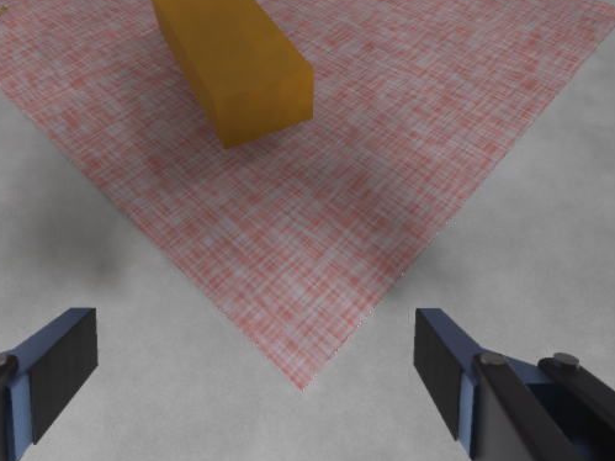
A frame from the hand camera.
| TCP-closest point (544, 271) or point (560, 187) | point (544, 271) |
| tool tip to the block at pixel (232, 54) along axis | 8 cm |
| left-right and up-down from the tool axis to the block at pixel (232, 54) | left: 2 cm, up: 9 cm |
